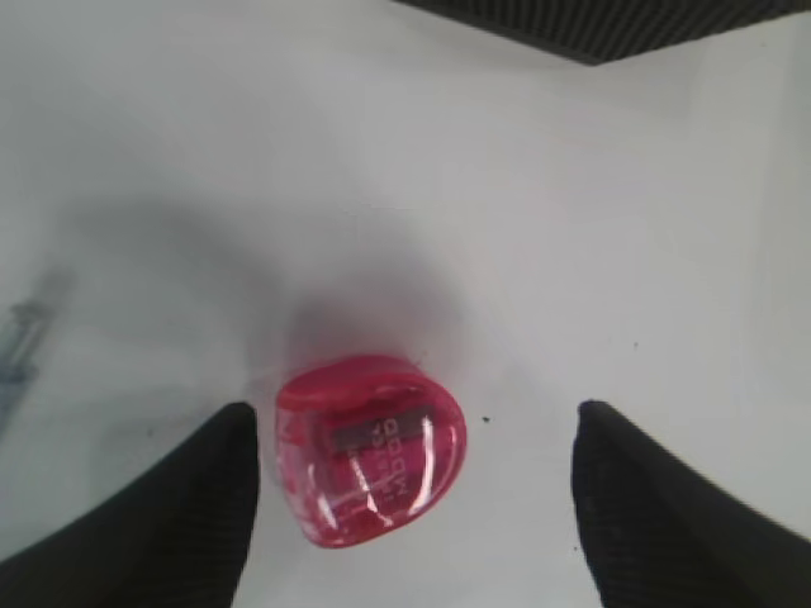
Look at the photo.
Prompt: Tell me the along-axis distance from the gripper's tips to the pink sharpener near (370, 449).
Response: 0.9 cm

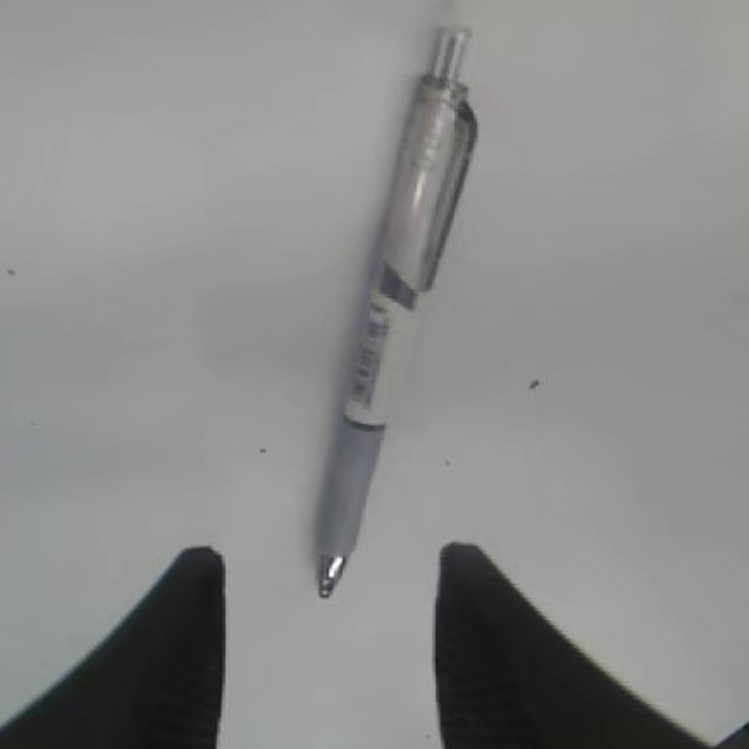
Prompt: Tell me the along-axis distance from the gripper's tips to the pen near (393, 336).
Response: 9.3 cm

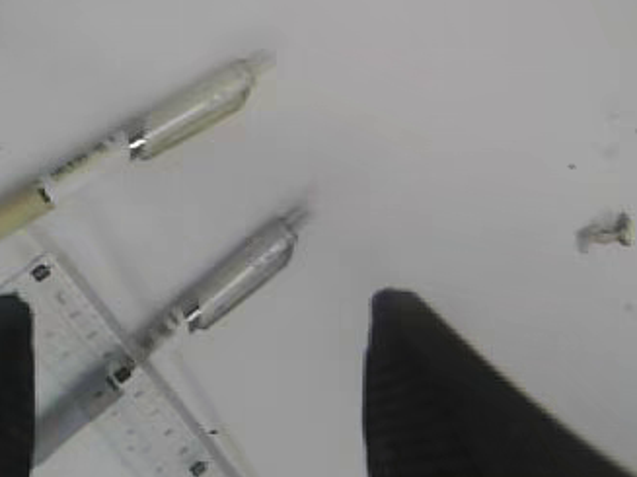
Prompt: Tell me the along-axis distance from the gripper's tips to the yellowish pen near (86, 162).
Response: 20.0 cm

